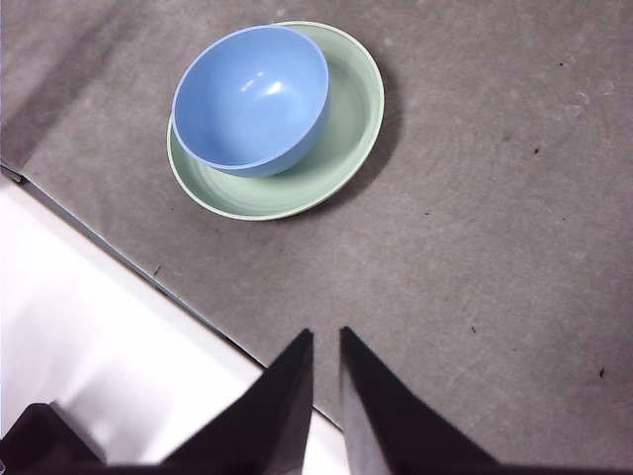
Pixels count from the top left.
Question: Work out how far the bowl near [252, 97] is from the camera's viewpoint.
Answer: 0.414 m

Question: Find the depth of the plate near [351, 119].
Answer: 0.392 m

Question: Estimate how far from the lens pixel [86, 197] is.
Answer: 0.442 m

Question: How far away from the viewer does pixel [12, 322] sit?
Answer: 0.411 m

Question: camera to pixel [455, 16] distance pls
Answer: 0.407 m

Question: How far away from the viewer does pixel [539, 363] sit?
Answer: 0.298 m

Question: Need to know if pixel [291, 384] is further from the camera than pixel [451, 368]. Return a boolean.
Answer: False

Question: What distance separates the plate near [351, 119] from pixel [455, 16]?
Answer: 0.136 m

